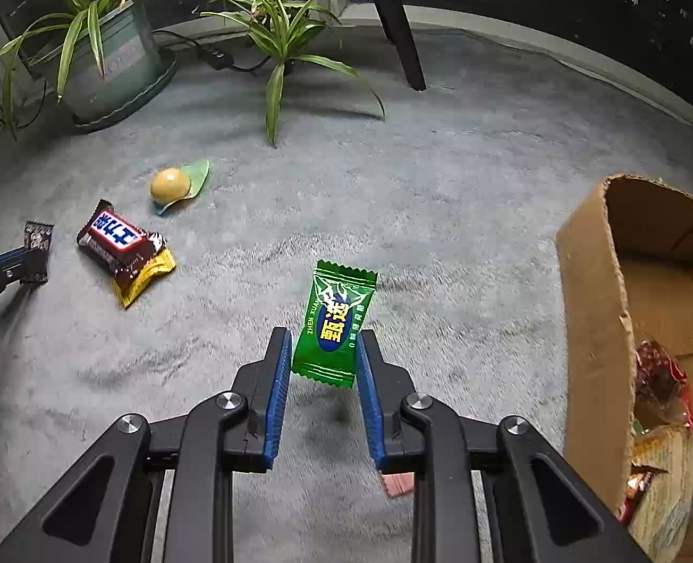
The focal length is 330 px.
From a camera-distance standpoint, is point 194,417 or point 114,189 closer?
point 194,417

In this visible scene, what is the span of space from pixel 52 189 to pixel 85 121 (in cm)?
8.9

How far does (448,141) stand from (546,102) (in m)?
0.138

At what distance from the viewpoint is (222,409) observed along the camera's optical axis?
74mm

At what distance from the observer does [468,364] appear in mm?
153

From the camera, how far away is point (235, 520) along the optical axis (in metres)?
0.124

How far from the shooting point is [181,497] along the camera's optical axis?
4.6cm

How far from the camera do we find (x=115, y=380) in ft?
0.500

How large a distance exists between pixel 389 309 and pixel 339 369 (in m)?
0.053

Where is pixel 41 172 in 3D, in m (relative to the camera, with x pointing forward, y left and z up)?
(0.239, 0.352, 0.119)

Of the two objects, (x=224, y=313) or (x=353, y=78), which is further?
(x=353, y=78)

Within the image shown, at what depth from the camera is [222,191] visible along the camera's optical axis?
7.99 inches

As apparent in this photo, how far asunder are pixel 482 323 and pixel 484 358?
0.018 metres

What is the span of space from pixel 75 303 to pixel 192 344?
0.109m

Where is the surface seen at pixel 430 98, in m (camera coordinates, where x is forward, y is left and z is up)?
(0.235, -0.073, 0.149)

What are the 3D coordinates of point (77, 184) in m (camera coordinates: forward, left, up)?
(0.222, 0.253, 0.088)

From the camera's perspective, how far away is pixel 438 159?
0.676 feet

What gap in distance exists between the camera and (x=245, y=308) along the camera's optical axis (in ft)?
0.557

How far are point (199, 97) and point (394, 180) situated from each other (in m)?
0.212

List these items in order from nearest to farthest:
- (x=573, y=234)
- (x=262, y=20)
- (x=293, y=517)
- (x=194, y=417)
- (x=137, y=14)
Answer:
(x=194, y=417) < (x=293, y=517) < (x=573, y=234) < (x=262, y=20) < (x=137, y=14)

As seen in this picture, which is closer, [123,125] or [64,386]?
[64,386]

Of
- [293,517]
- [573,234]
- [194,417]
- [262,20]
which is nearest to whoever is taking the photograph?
[194,417]

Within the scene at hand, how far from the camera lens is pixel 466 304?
165mm
